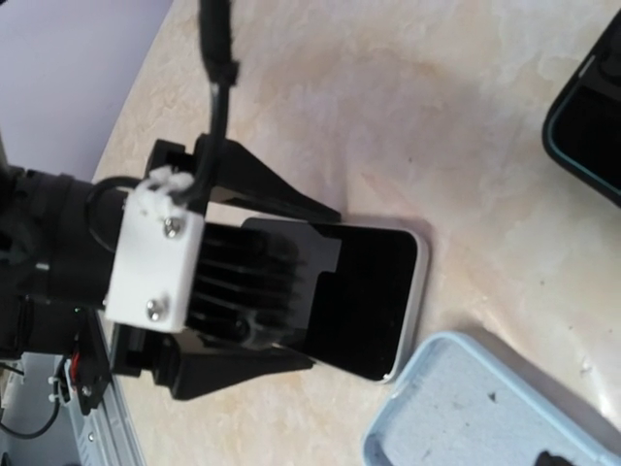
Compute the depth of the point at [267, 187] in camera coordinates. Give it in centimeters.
22.5 cm

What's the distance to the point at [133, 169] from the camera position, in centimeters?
51.1 cm

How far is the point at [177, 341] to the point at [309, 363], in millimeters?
72 mm

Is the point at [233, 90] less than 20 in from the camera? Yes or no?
yes

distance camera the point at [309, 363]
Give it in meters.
0.249 m

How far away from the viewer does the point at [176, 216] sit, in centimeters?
14.6 cm

